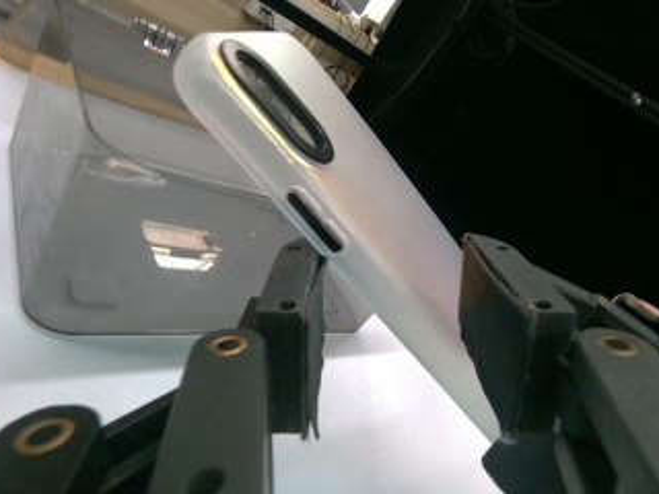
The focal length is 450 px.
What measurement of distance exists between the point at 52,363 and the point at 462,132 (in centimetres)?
137.7

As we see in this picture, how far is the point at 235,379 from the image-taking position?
6.1 centimetres

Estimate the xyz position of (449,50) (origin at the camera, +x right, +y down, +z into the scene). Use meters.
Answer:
(0.358, -0.585, 1.312)

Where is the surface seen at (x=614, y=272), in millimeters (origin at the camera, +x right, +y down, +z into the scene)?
(676, 61, 1028)

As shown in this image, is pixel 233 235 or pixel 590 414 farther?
pixel 233 235

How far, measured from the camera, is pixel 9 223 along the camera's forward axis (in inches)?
9.25

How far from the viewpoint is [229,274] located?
22.7cm

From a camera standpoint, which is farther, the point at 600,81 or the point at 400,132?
the point at 400,132

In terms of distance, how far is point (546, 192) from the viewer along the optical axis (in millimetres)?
1165

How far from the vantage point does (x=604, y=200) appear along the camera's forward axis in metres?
1.051

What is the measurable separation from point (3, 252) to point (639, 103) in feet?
3.732

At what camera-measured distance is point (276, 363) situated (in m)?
0.077

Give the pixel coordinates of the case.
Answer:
(373,217)

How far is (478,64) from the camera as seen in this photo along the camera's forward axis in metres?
1.336

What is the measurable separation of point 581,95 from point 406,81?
0.499 metres

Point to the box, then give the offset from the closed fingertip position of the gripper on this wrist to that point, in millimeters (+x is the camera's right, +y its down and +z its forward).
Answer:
[116,225], offset (-96, -16, 62)

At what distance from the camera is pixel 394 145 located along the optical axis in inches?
59.06

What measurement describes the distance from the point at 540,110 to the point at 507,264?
1.275 m

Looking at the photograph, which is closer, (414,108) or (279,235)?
(279,235)
